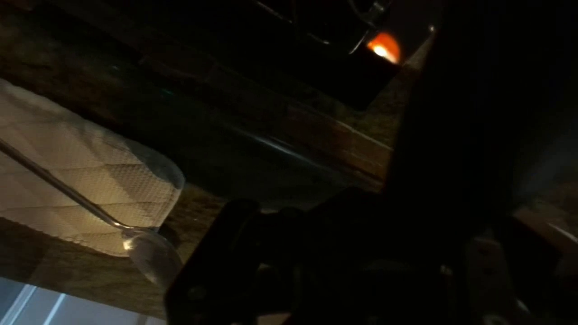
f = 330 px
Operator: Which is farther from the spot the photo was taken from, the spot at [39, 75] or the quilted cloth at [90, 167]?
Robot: The quilted cloth at [90, 167] is further.
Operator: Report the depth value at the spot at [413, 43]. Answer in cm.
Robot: Looks like 36.1 cm.
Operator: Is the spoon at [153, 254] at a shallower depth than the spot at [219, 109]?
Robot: no
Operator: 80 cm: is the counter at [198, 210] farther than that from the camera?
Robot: no
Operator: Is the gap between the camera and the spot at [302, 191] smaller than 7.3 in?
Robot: no
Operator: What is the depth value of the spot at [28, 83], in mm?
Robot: It's 236 mm away.
